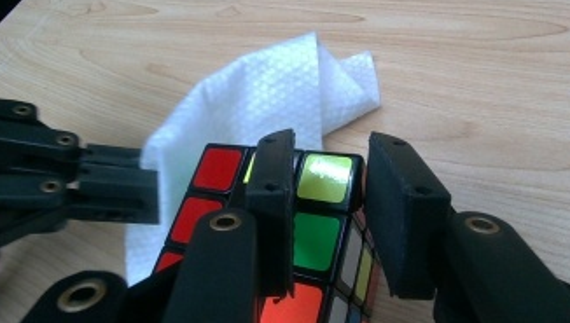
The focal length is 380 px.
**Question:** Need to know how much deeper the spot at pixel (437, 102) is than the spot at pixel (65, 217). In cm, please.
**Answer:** 3.8 cm

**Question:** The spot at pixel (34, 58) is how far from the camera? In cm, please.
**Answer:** 34.1 cm

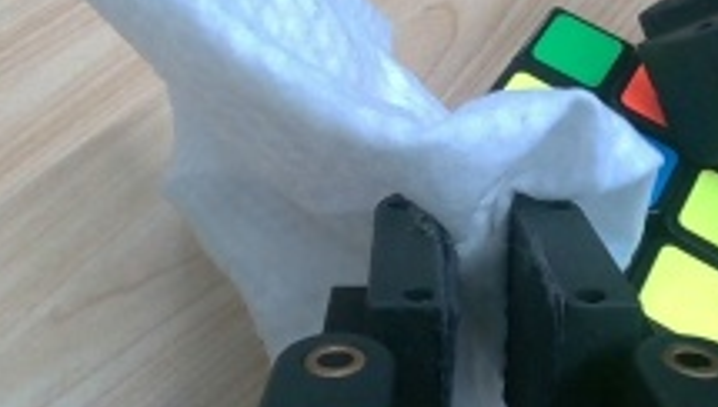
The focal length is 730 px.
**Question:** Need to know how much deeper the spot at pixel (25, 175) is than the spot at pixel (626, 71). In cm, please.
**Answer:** 4.9 cm

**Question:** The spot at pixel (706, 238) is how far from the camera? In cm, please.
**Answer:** 11.7 cm

